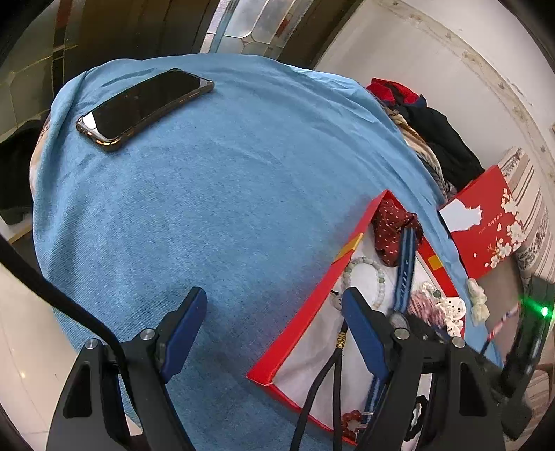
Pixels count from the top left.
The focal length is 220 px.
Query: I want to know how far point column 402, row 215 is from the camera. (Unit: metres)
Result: 0.211 m
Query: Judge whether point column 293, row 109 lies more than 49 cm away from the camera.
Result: No
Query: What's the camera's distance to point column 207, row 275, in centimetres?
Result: 12.9 cm
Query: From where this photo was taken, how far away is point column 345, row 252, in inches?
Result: 6.8 in
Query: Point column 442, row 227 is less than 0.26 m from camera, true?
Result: No
